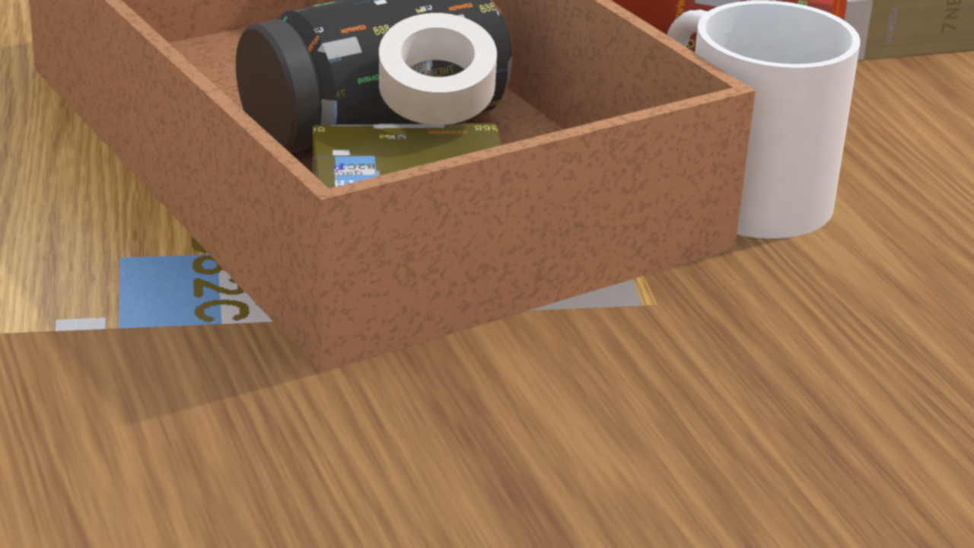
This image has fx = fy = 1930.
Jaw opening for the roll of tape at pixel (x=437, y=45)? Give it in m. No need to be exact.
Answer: 0.05 metres
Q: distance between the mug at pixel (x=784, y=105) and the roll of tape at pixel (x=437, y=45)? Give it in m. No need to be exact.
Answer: 0.16 metres
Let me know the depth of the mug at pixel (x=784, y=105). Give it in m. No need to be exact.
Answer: 0.80 metres
